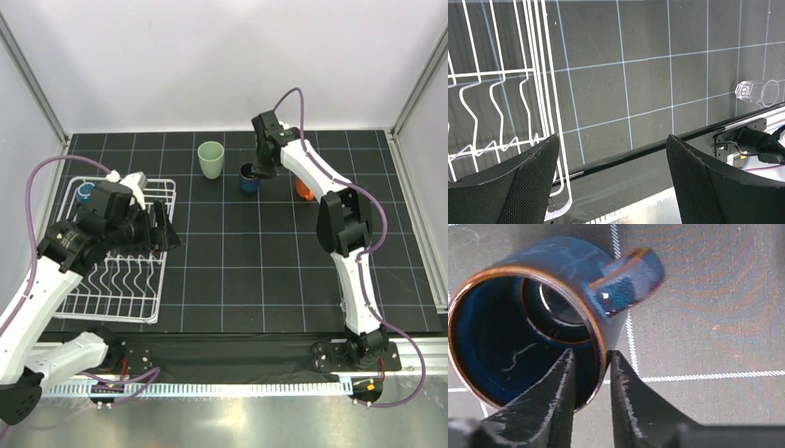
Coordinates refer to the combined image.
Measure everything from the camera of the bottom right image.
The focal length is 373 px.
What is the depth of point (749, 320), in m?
0.197
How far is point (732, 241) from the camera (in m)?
0.184
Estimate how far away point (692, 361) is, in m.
0.212
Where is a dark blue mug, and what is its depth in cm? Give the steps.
Pixel: (569, 259)
Endpoints: (489, 404), (586, 241)
Apparent size = √((586 - 489)² + (404 - 241)²) = 190 px
True size ≈ 8.3 cm
Depth = focal length · true size / apparent size = 373 · 8.3 / 190 = 16.3 cm
